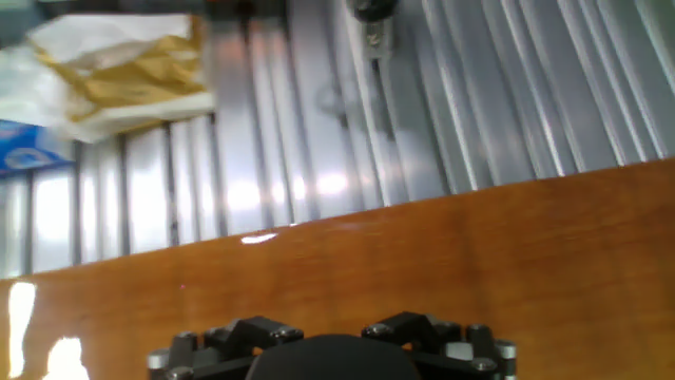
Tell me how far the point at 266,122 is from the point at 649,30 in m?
0.393

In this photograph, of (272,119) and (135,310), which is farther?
(272,119)

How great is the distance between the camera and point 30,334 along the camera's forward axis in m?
0.376

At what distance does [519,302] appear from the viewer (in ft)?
1.281

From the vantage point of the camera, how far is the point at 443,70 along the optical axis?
0.462 meters

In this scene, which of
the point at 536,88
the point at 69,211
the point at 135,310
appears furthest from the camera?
the point at 536,88

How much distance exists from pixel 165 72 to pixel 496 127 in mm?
300

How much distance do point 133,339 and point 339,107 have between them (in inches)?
10.34

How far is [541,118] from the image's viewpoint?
448 mm

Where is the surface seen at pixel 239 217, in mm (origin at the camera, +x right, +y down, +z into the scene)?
(-87, 28, 412)

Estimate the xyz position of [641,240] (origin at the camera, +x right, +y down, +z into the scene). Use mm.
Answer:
(258, 47, 410)

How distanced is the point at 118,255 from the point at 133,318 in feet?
0.177

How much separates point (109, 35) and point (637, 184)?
46.8cm

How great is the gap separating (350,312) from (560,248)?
0.186m

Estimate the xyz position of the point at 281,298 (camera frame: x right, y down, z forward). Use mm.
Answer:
(-49, 92, 389)

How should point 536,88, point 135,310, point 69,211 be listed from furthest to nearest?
point 536,88 > point 69,211 > point 135,310

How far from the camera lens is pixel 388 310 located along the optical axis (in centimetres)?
38.6

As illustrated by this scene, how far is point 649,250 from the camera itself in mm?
407

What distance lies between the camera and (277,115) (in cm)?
44.4

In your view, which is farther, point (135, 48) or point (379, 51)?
point (379, 51)

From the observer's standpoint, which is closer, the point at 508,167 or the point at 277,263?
the point at 277,263

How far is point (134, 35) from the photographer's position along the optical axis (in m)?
0.390

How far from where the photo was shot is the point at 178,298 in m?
0.387
